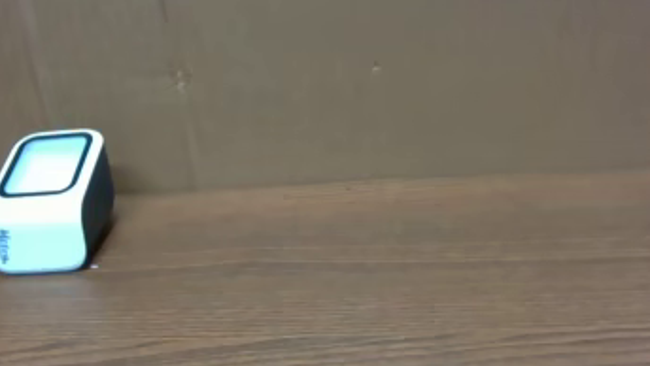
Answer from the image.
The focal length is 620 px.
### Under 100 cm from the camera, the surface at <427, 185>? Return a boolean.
True

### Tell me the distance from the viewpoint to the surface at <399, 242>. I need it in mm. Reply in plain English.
The surface at <399, 242> has a depth from the camera of 517 mm.

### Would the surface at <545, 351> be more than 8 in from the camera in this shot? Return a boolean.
True

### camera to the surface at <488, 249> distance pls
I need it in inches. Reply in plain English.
In camera coordinates, the surface at <488, 249> has a depth of 19.6 in.

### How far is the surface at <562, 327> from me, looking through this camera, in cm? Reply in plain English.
From the lens, the surface at <562, 327> is about 40.2 cm away.

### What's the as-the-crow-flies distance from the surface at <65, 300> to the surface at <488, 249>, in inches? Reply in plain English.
Going straight from the surface at <65, 300> to the surface at <488, 249> covers 13.3 in.

